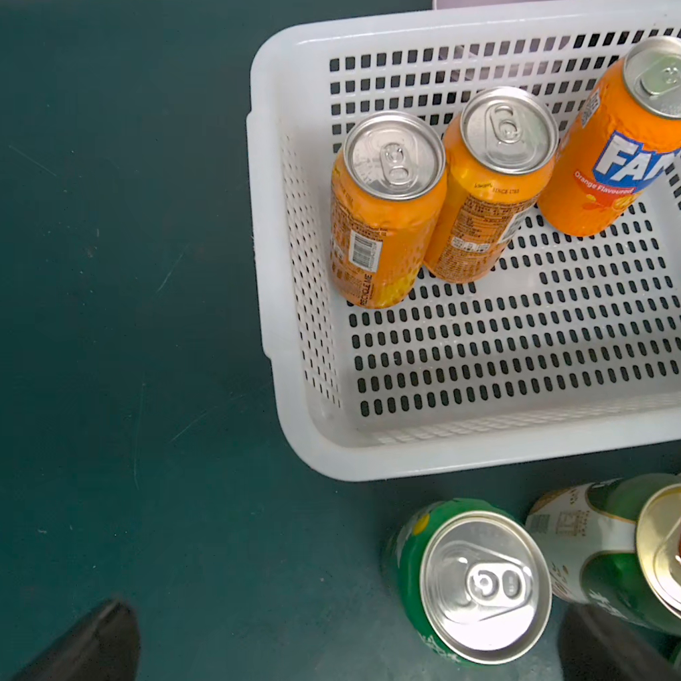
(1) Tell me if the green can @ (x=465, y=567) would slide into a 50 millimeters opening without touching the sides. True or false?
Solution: False.
